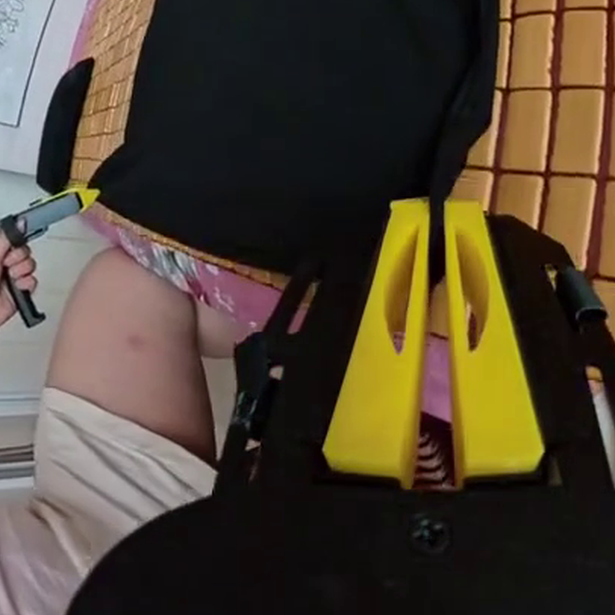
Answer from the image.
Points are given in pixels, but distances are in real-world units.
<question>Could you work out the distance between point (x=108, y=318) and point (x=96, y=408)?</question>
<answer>Approx. 12.4 centimetres.</answer>
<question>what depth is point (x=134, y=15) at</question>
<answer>Approx. 59.9 centimetres.</answer>
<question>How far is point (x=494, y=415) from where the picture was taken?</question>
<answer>Approx. 6.5 centimetres.</answer>
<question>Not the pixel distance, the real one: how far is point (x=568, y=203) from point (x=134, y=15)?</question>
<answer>Approx. 75.7 centimetres.</answer>
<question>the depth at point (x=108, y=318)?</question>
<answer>Approx. 52.1 centimetres.</answer>
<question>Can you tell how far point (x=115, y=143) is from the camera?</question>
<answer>Approx. 57.6 centimetres.</answer>
